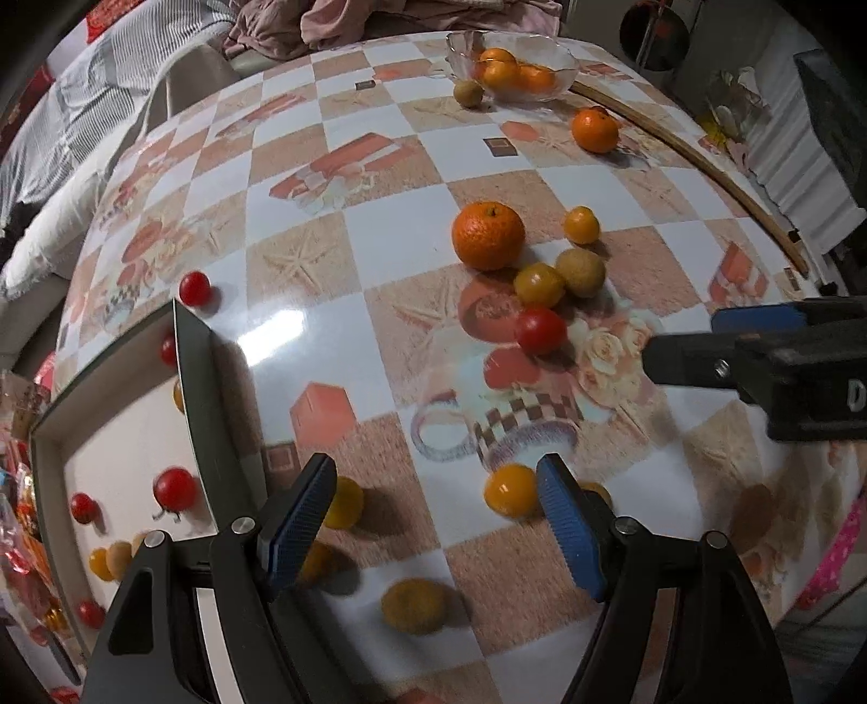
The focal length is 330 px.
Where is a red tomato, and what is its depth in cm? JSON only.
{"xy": [540, 330], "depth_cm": 13.6}
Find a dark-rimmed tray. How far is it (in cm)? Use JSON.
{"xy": [200, 390], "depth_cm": 12.6}
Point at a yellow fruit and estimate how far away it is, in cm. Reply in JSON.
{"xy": [537, 285], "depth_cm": 14.4}
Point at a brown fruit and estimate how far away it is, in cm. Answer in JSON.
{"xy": [414, 605], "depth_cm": 10.1}
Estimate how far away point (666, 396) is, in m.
0.144
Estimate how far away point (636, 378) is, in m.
0.148
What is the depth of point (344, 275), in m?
0.166
